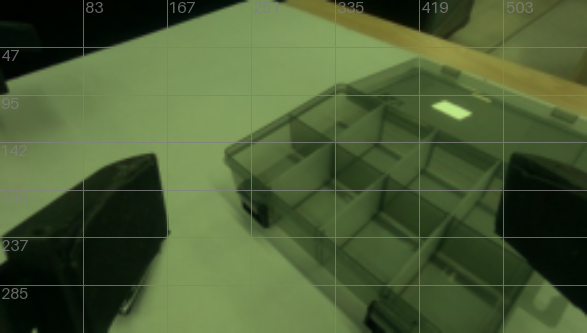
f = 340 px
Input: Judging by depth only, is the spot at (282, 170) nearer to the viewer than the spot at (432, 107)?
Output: Yes
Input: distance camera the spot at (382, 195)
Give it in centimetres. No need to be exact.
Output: It's about 23 cm away.
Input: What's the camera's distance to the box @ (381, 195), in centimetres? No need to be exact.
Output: It's about 23 cm away.
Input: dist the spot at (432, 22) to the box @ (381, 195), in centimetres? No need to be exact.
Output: Around 154 cm.
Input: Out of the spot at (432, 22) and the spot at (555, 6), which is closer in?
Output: The spot at (432, 22) is nearer the lens.
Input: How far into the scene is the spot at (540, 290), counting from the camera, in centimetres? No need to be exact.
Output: 17 cm, roughly.
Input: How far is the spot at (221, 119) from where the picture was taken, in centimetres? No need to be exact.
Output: Around 34 cm.
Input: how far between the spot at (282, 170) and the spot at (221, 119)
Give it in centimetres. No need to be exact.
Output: About 10 cm.
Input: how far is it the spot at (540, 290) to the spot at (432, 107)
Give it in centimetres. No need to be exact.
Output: My estimate is 21 cm.
